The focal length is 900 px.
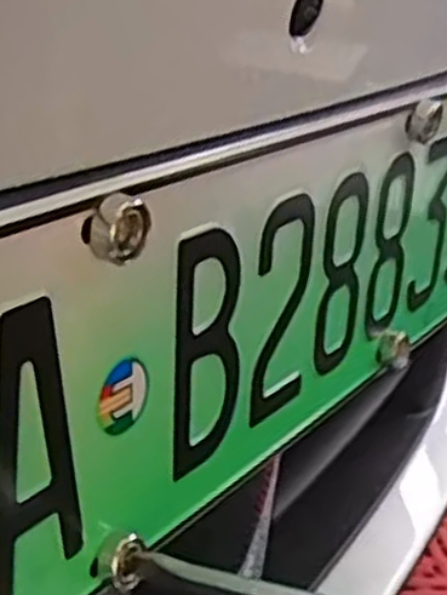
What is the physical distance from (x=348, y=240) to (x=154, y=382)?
0.453 feet

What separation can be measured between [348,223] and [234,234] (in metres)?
0.09

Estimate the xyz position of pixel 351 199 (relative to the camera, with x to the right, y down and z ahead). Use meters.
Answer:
(0.053, -0.040, 0.392)

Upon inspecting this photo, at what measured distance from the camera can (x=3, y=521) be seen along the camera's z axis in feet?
0.80

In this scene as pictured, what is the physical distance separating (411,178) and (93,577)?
0.25 m

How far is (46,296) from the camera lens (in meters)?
0.24

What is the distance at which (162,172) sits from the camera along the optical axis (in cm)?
27.3

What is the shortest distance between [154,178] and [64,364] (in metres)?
0.06

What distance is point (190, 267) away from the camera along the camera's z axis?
0.976 feet

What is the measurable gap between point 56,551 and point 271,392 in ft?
0.43

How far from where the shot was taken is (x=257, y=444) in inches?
14.54

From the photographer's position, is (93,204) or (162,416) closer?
(93,204)

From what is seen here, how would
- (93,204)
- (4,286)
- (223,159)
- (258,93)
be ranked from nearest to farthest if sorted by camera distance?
(4,286)
(93,204)
(223,159)
(258,93)

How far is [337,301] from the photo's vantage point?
15.93 inches

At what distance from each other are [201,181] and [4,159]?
22.3 centimetres

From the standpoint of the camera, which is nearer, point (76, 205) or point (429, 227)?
point (76, 205)

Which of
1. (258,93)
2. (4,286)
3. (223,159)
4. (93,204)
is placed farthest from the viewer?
(258,93)

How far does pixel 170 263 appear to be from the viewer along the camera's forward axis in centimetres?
28.6

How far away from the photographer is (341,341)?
16.33 inches

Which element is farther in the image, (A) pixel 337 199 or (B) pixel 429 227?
(B) pixel 429 227

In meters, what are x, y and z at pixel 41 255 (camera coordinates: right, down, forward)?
(-0.048, -0.011, 0.234)

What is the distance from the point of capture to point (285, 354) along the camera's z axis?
373 millimetres

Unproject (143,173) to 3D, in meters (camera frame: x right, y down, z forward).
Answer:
(-0.024, -0.036, 0.266)
